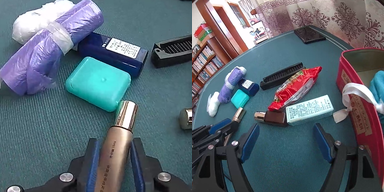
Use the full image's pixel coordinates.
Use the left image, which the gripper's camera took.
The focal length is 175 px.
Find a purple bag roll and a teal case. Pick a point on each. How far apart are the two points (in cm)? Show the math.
Purple bag roll: pixel (49, 45), depth: about 13.6 cm
Teal case: pixel (98, 84), depth: about 14.8 cm
Offset in the image plane: about 5.2 cm
Depth offset = 14.8 - 13.6 = 1.2 cm
Total distance = sqrt(offset in the image plane^2 + depth offset^2) = sqrt(5.2^2 + 1.2^2) = 5.3 cm
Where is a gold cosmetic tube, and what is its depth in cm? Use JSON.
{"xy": [107, 173], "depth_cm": 11.1}
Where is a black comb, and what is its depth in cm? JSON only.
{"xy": [181, 49], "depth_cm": 18.5}
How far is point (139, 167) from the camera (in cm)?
8.9
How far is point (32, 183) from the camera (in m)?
0.115
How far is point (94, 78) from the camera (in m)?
0.150
